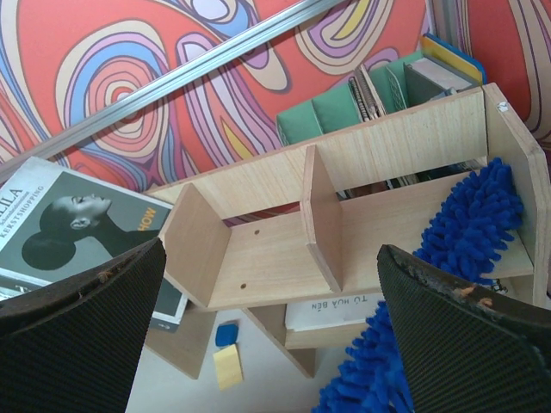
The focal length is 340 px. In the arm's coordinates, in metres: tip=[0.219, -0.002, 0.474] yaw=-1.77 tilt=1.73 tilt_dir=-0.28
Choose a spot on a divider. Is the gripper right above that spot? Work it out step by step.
Divider: pixel (320, 206)
Going straight down, the gripper lands at: (380, 406)
Gap right in the image ≈ -0.009 m
Gap up in the image ≈ 0.184 m
Image right, in the arm's axes = (cos(yaw), sin(yaw)) = (cos(-1.77), sin(-1.77)) = (-0.198, -0.980)
Image up, in the arm's axes = (-sin(yaw), cos(yaw)) = (0.980, -0.198)
Move = gap right × image right + gap up × image up = -0.009 × (-0.198, -0.980) + 0.184 × (0.980, -0.198) = (0.182, -0.028) m
Target = tip + move = (0.219, -0.002) + (0.182, -0.028) = (0.401, -0.030) m
Length of the move = √(0.182² + (-0.028)²) = 0.184 m
Lined up (within 0.02 m)? 0.184 ≥ 0.02, so no
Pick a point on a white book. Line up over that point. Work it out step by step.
White book: pixel (314, 314)
Going straight down, the gripper lands at: (380, 406)
Gap right in the image ≈ -0.092 m
Gap up in the image ≈ 0.187 m
Image right, in the arm's axes = (cos(yaw), sin(yaw)) = (cos(-1.77), sin(-1.77)) = (-0.198, -0.980)
Image up, in the arm's axes = (-sin(yaw), cos(yaw)) = (0.980, -0.198)
Move = gap right × image right + gap up × image up = -0.092 × (-0.198, -0.980) + 0.187 × (0.980, -0.198) = (0.201, 0.053) m
Target = tip + move = (0.219, -0.002) + (0.201, 0.053) = (0.420, 0.051) m
Length of the move = √(0.201² + 0.053²) = 0.208 m
Lined up to begin with (within 0.02 m)? 0.208 ≥ 0.02, so no
